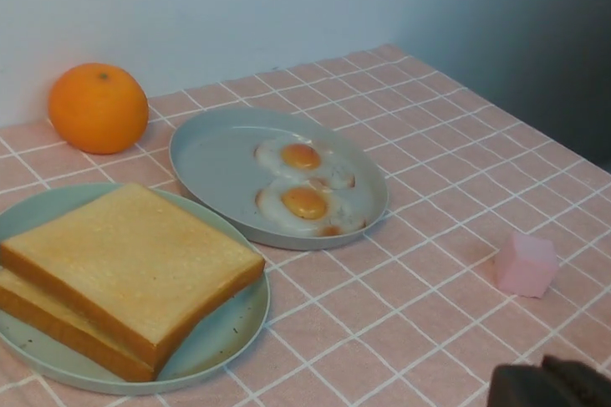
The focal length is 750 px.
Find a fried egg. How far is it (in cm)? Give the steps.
Position in the image: (292, 155)
Edges: (256, 147), (354, 174)
Span in pixels = √((354 - 256)² + (174 - 147)²) = 102 px
True span ≈ 10.1 cm
Depth = focal length × true span / span in pixels = 750 × 10.1 / 102 = 74.3 cm
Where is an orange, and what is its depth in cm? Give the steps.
Position in the image: (98, 103)
Edges: (48, 108), (147, 108)
Span in pixels = 147 - 48 = 99 px
True span ≈ 8.4 cm
Depth = focal length × true span / span in pixels = 750 × 8.4 / 99 = 63.6 cm
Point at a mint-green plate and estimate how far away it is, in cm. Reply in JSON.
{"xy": [225, 333], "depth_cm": 54.2}
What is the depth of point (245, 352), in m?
0.54
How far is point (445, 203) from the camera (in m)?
0.77
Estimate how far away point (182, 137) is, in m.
0.71
